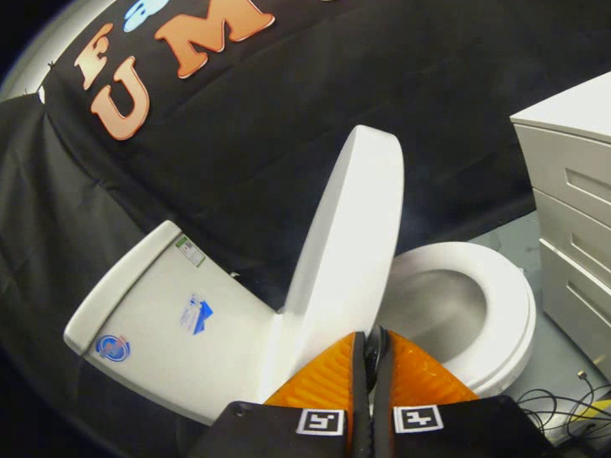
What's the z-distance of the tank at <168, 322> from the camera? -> About 410 millimeters.
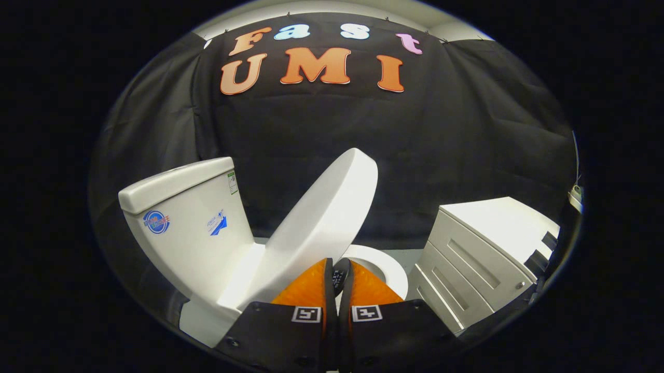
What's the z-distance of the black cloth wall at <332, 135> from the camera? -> About 1005 millimeters.
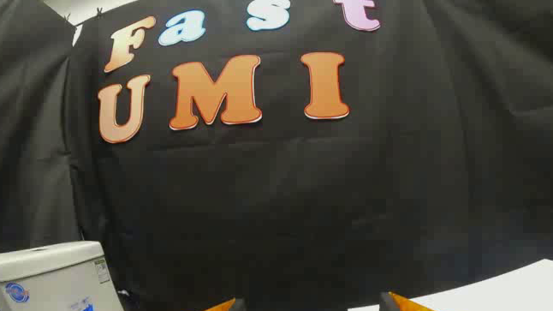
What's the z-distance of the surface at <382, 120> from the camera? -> About 1160 millimeters.
